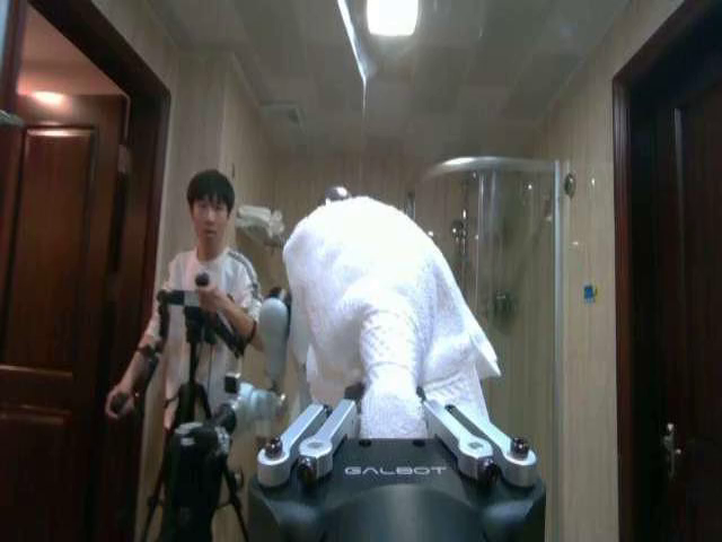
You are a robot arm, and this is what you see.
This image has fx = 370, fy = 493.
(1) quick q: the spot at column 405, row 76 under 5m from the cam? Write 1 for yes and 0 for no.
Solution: 1
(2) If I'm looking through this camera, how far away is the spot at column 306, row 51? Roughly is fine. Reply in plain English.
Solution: The spot at column 306, row 51 is at a depth of 2.0m.
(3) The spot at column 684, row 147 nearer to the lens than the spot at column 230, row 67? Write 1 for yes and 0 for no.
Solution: 1
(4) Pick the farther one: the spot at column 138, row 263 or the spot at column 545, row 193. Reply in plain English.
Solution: Measured from the camera, the farther of the spot at column 138, row 263 and the spot at column 545, row 193 is the spot at column 545, row 193.
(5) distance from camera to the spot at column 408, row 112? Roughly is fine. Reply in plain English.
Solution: The distance from the camera to the spot at column 408, row 112 is 2.4m.
